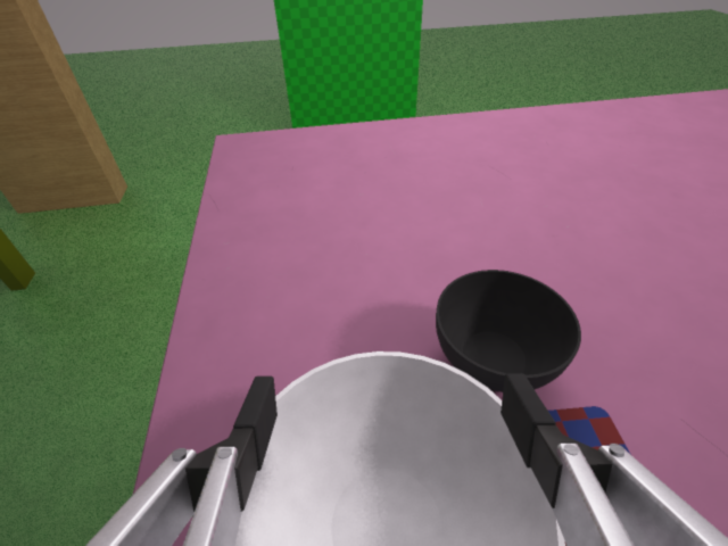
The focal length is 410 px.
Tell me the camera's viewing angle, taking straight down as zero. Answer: 46 degrees
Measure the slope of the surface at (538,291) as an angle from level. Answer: 85 degrees
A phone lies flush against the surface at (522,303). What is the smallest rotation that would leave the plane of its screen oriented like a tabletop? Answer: 67 degrees
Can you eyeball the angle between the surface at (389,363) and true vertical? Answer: 7 degrees
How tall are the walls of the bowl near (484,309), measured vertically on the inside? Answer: 5.0 centimeters
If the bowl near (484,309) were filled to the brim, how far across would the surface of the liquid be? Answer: 10.1 centimeters
